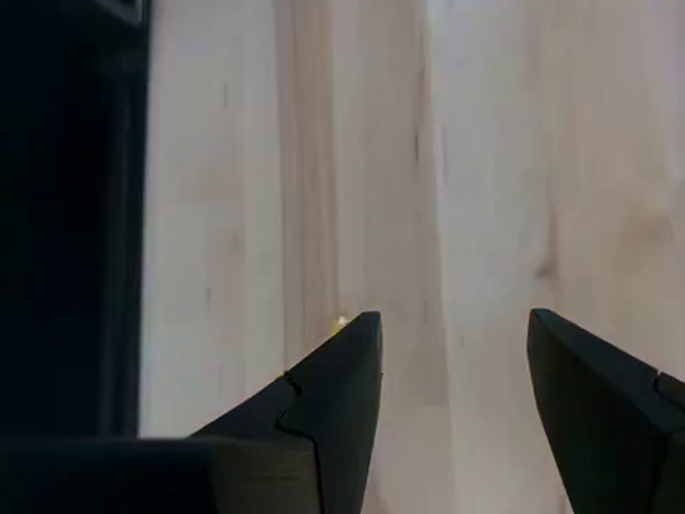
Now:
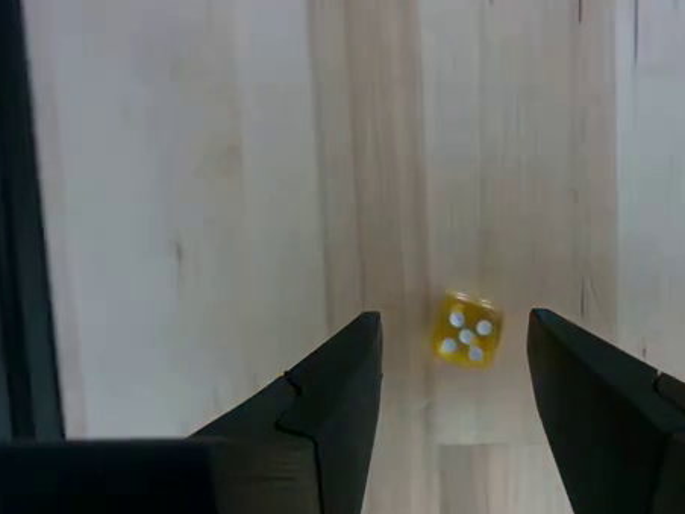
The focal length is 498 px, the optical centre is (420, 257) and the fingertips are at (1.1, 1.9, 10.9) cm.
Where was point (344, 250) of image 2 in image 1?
[293, 296]
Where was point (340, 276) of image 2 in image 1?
[293, 308]
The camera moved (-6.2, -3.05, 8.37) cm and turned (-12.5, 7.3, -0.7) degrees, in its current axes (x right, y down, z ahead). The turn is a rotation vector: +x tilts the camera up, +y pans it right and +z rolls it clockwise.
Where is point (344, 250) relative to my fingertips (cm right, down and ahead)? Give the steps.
In image 1: (293, 296)
Lens distortion: small
With the camera's turn undone = (293, 296) rotated by (12.5, -7.3, 0.7) degrees = (222, 184)
Parallax in x = 222 - 344 = -122 px
Pixels from centre = 222 - 420 = -198 px
Depth = (focal length × move right - pixels from centre × move ahead) / parallax = (498 × (-6.2) - (-198) × 8.37) / (-122) = (-3087.6 - (-1657.26)) / (-122) = -1430.34 / (-122) = 11.7 cm
Right of the camera = (x - centre x) × depth / focal length = (344 - 420) × 11.7 / 498 = -1.8 cm
Down from the camera = (y - centre y) × depth / focal length = (250 - 257) × 11.7 / 498 = -0.2 cm
Offset = (right, down, depth) - fingertips = (-1.8, -0.2, 11.7) - (1.1, 1.9, 10.9) = (-2.9, -2.1, 0.8) cm
Would the fingertips close on that exact spot? maybe
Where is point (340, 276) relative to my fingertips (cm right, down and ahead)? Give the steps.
In image 1: (293, 308)
Lens distortion: small
With the camera's turn undone = (293, 308) rotated by (12.5, -7.3, 0.7) degrees = (222, 197)
Parallax in x = 222 - 340 = -118 px
Pixels from centre = 222 - 420 = -198 px
Depth = (focal length × move right - pixels from centre × move ahead) / parallax = (498 × (-6.2) - (-198) × 8.37) / (-118) = (-3087.6 - (-1657.26)) / (-118) = -1430.34 / (-118) = 12.1 cm
Right of the camera = (x - centre x) × depth / focal length = (340 - 420) × 12.1 / 498 = -1.9 cm
Down from the camera = (y - centre y) × depth / focal length = (276 - 257) × 12.1 / 498 = 0.5 cm
Offset = (right, down, depth) - fingertips = (-1.9, 0.5, 12.1) - (1.1, 1.9, 10.9) = (-3.0, -1.4, 1.2) cm
Would the fingertips close on that exact spot? no
